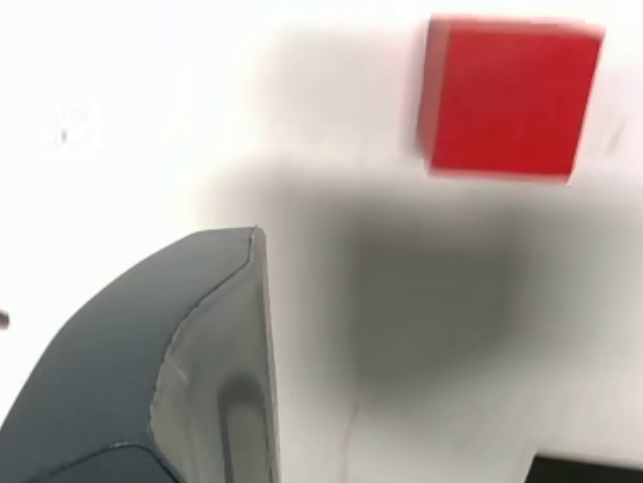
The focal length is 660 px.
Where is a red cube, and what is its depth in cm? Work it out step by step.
Location: (507, 83)
Edge pixels: (505, 175), (513, 21)
Span in pixels = √((513 - 505)² + (175 - 21)²) = 154 px
Actual span ≈ 4.0 cm
Distance from the camera = focal length × actual span / span in pixels = 660 × 4.0 / 154 = 17.1 cm
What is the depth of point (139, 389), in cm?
8.1
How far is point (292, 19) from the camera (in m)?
0.210
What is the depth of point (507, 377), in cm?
26.2
